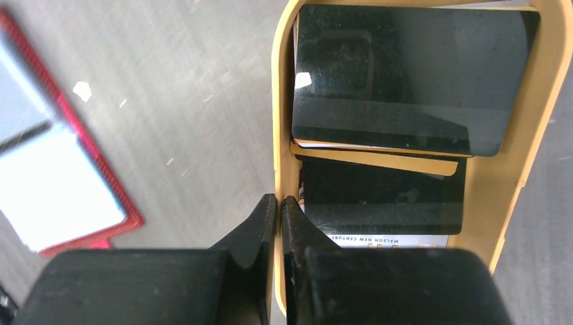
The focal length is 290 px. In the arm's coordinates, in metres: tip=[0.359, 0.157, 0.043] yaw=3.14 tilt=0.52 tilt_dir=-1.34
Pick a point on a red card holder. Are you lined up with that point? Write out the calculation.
Red card holder: at (134, 221)
Where the gripper would land: (284, 177)
Error right in the picture ≈ -0.110 m
Error up in the picture ≈ -0.041 m
Picture right, in the arm's axes = (cos(yaw), sin(yaw)) = (cos(3.14), sin(3.14)) = (-1.000, 0.002)
Picture up, in the arm's axes = (-sin(yaw), cos(yaw)) = (-0.002, -1.000)
Move = error right × picture right + error up × picture up = -0.110 × (-1.000, 0.002) + (-0.041) × (-0.002, -1.000) = (0.110, 0.041) m
Target = tip + move = (0.359, 0.157) + (0.110, 0.041) = (0.469, 0.198) m
Distance to move = √(0.110² + 0.041²) = 0.117 m
Lined up (within 0.02 m)? 0.117 ≥ 0.02, so no
